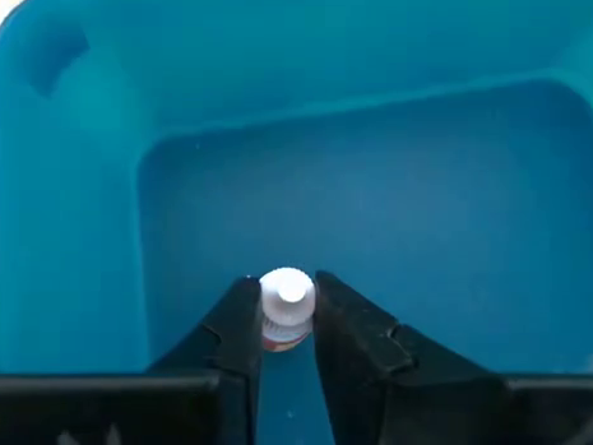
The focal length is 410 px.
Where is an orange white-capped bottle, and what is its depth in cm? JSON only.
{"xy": [287, 284], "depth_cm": 9.2}
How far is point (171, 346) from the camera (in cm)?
14.1
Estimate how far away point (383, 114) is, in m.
0.156
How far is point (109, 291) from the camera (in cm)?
12.4
